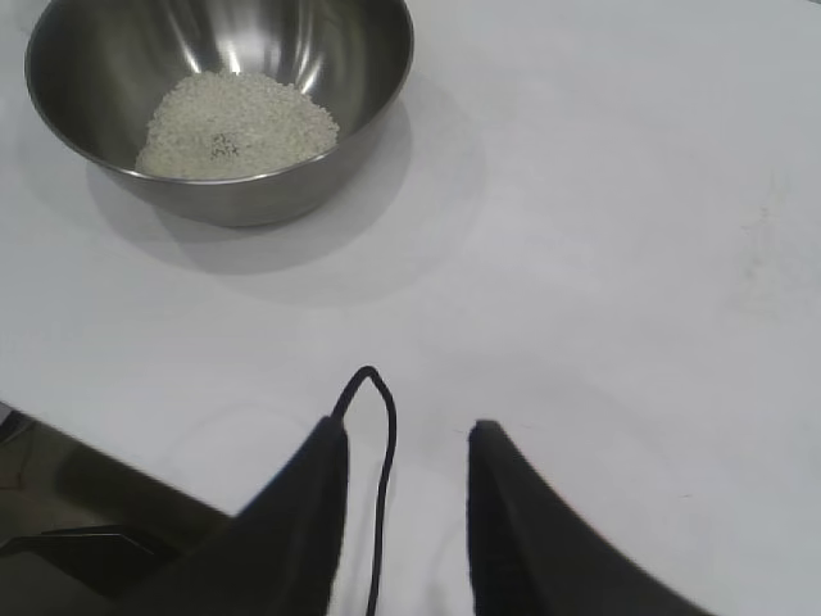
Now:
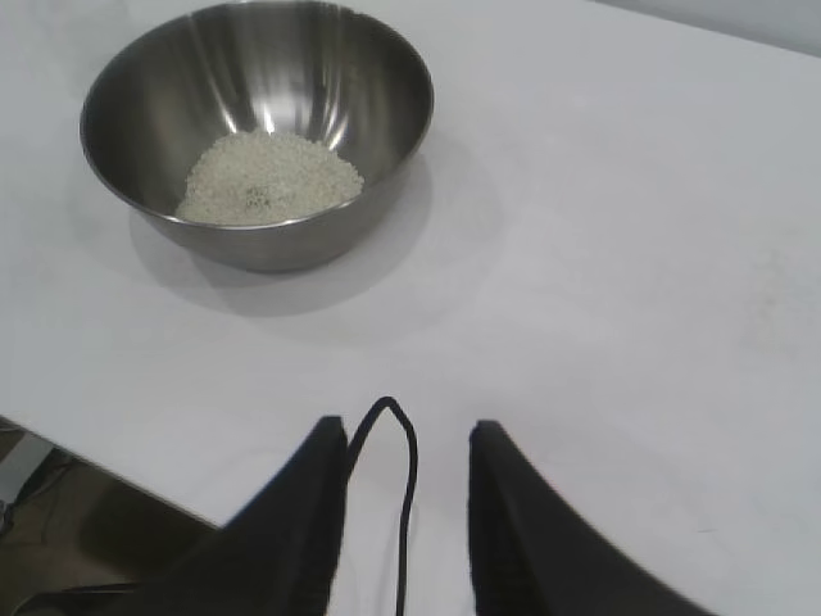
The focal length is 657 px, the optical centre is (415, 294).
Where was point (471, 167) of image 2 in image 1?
[452, 113]
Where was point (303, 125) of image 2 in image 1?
[272, 65]
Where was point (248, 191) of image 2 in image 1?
[214, 138]
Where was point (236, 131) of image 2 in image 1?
[200, 71]
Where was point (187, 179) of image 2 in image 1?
[148, 124]
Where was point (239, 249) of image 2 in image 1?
[205, 205]
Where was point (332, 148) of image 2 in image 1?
[305, 91]
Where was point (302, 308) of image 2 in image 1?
[275, 266]
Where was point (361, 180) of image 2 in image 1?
[336, 127]
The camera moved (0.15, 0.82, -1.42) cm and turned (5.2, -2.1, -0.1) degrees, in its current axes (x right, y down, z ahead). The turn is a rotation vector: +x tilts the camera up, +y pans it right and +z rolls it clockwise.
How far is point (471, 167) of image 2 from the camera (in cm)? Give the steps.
Match in image 1: (452, 113)
Lens distortion: small
Without the rotation = (452, 113) rotated by (-5.2, 2.1, 0.1) degrees = (475, 175)
Parallax in y = 175 - 167 = 8 px, too small to triangulate
Depth by eye ≈ 39.8 cm
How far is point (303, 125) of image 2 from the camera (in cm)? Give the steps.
Match in image 1: (272, 65)
Lens distortion: small
Without the rotation = (272, 65) rotated by (-5.2, 2.1, 0.1) degrees = (301, 131)
Parallax in y = 131 - 125 = 6 px, too small to triangulate
Depth by eye ≈ 39.7 cm
